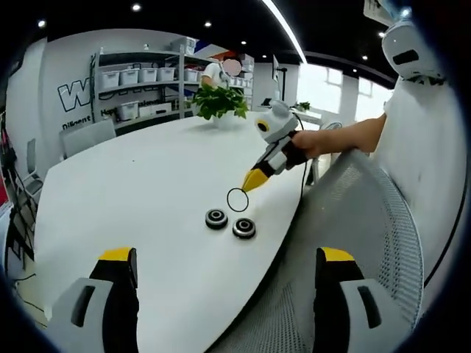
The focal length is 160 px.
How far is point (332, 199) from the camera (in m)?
0.270
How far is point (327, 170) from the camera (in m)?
0.341
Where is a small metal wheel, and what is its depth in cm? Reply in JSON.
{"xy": [216, 217], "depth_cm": 29.1}
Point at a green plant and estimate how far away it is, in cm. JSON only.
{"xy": [215, 102], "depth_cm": 87.8}
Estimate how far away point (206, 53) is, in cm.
293.9
